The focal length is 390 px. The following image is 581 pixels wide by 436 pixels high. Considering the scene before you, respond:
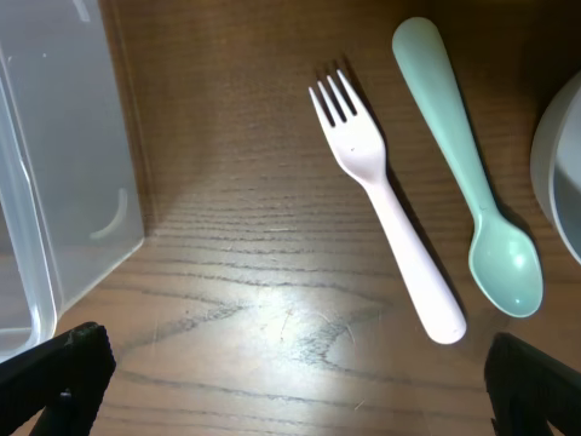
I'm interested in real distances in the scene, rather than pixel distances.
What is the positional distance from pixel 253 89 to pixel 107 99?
83 millimetres

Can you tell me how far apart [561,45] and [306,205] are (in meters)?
0.144

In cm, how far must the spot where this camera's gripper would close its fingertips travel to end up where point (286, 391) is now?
17.4

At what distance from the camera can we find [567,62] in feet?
0.599

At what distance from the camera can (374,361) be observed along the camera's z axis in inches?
9.34

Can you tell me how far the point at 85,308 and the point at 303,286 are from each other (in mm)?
144

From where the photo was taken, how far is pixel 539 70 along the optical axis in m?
0.185

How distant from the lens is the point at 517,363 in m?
0.081

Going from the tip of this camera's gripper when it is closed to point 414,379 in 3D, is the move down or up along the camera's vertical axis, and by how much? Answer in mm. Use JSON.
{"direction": "down", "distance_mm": 64}

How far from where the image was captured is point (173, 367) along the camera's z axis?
0.258 metres

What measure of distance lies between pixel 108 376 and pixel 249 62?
6.34 inches

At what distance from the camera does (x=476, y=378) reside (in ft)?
0.760

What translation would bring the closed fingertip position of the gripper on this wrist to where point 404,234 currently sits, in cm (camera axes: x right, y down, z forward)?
(6.0, -2.6, 11.4)

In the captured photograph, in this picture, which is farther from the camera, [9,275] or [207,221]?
[9,275]

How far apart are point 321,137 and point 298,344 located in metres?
0.125

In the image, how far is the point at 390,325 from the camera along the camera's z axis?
23.0 centimetres

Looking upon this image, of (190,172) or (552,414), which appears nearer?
(552,414)

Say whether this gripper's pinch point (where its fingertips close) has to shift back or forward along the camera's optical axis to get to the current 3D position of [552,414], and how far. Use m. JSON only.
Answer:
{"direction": "back", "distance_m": 0.024}

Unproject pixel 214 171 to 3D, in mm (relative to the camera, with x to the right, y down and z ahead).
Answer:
(-42, -26, 219)

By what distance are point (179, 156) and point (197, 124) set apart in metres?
0.021

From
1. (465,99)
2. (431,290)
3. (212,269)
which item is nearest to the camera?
(465,99)

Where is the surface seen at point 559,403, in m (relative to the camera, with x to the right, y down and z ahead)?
(0.048, 0.033, 0.069)

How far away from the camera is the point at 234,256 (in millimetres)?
231

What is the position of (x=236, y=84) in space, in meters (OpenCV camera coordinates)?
(-0.028, -0.070, 0.205)

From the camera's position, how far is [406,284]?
0.218 m

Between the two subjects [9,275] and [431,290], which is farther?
[9,275]

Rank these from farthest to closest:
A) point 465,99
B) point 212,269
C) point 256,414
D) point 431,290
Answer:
1. point 256,414
2. point 212,269
3. point 431,290
4. point 465,99
